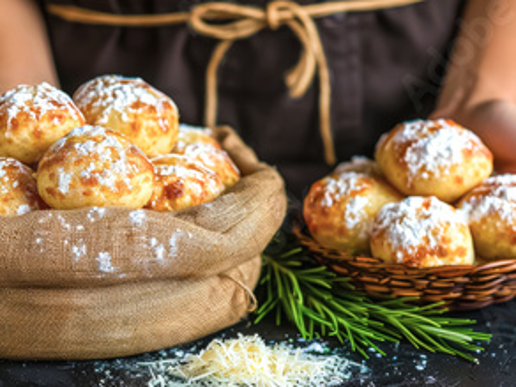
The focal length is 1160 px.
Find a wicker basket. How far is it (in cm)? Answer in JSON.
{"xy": [446, 280], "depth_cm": 66.4}
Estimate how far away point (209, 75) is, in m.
0.861
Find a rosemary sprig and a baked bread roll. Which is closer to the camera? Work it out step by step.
Rosemary sprig: pixel (354, 308), depth ~ 67.5 cm
Baked bread roll: pixel (96, 172), depth ~ 60.7 cm
Depths: 60.7 < 67.5
Closer to the camera: baked bread roll
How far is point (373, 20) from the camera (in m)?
0.865
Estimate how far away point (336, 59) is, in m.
0.866
